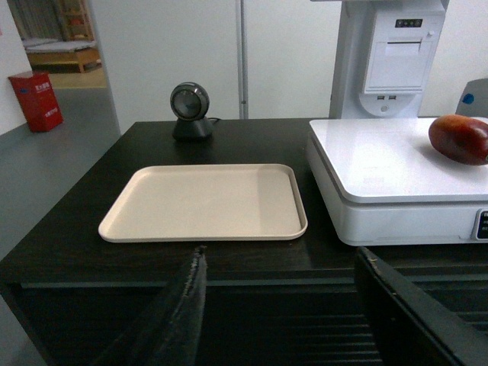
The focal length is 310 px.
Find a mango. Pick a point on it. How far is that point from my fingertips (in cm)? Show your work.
Where the fingertips would meet: pixel (278, 259), depth ≈ 10.0 cm
Mango: pixel (459, 139), depth ≈ 40.4 cm
Forward = object depth - fingertip depth = 40.4 - 10.0 = 30.4 cm
Right of the fingertips ≈ 26.6 cm
Down from the fingertips ≈ -9.0 cm
Straight-line distance = √(forward² + right² + down²) = √(30.4² + 26.6² + (-9.0)²) = 41.4 cm
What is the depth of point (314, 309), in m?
0.403
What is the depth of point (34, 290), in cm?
40.4
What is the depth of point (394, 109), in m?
0.654
